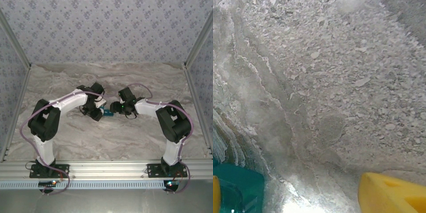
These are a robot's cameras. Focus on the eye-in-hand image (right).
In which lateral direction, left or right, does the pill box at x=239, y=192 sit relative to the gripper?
left
